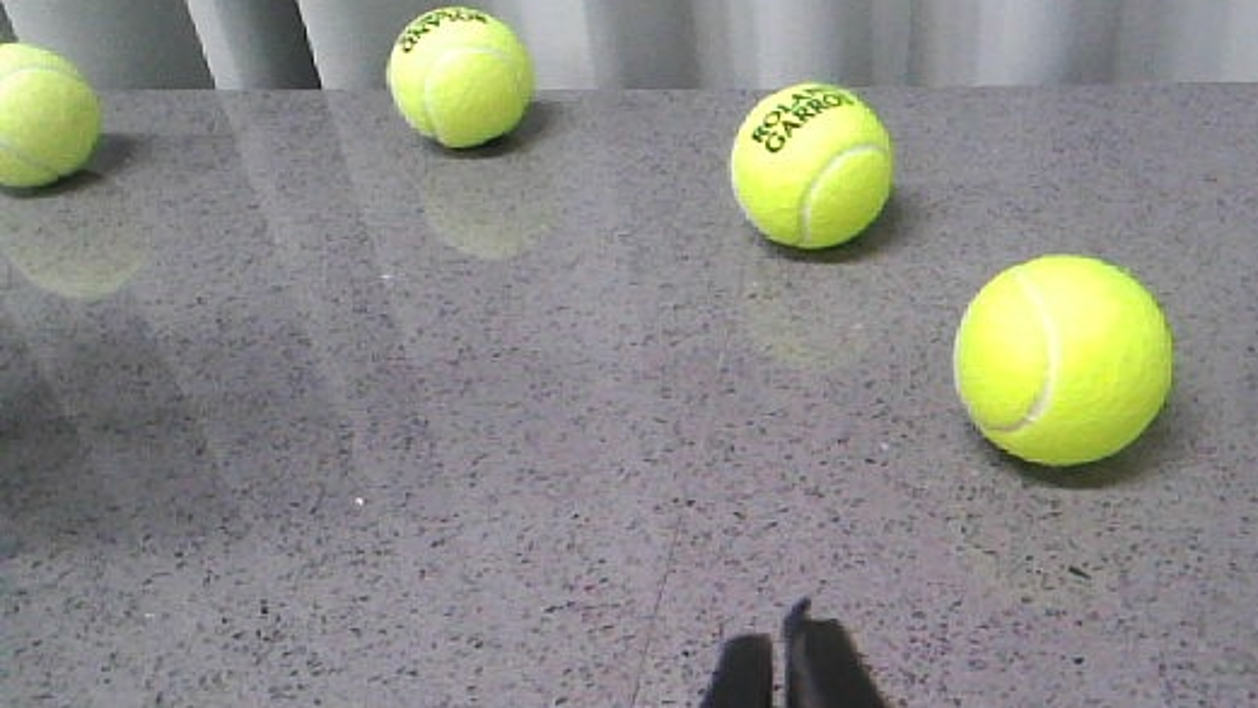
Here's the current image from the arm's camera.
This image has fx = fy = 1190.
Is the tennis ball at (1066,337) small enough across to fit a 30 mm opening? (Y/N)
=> N.
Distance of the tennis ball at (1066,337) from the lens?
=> 351 mm.
